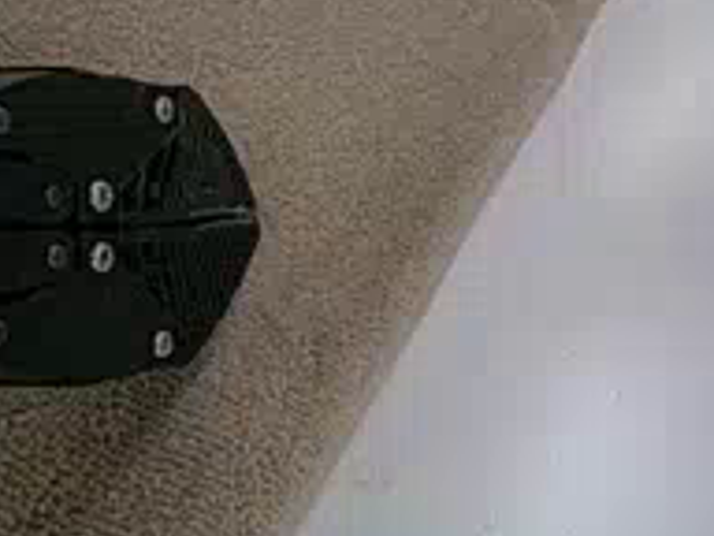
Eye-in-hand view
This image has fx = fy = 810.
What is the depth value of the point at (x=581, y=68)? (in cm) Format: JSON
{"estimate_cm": 31.4}

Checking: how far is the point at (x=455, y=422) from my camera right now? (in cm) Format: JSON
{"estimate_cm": 21.2}

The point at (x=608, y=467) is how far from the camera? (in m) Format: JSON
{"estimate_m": 0.234}

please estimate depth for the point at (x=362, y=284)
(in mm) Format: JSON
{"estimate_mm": 216}

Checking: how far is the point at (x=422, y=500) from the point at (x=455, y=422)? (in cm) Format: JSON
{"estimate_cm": 2.3}

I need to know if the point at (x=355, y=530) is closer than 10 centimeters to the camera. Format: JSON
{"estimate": false}

